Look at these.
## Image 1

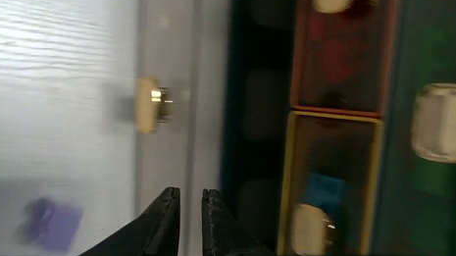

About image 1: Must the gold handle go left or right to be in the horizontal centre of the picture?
right

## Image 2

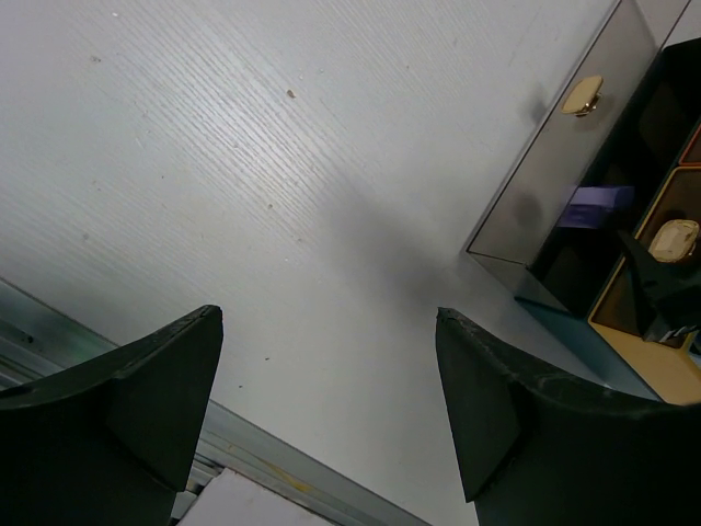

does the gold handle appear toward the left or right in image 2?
right

